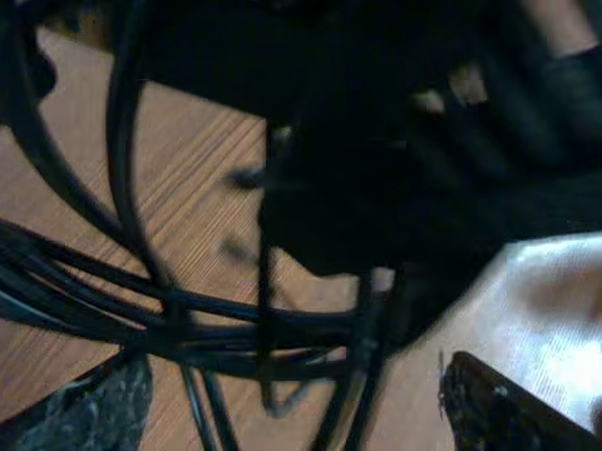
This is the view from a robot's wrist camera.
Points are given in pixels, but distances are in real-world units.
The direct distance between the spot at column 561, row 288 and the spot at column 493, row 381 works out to 11 inches.
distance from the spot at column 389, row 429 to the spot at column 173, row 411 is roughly 5 inches
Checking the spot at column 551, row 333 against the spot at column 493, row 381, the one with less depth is the spot at column 493, row 381.
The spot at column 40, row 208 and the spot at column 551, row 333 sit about 15 inches from each other.
